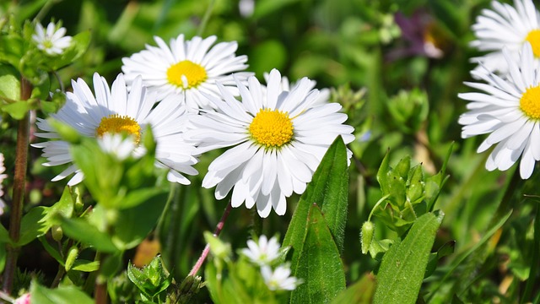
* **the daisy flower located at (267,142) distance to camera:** 15.9 cm
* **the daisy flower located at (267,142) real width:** 2.4 cm
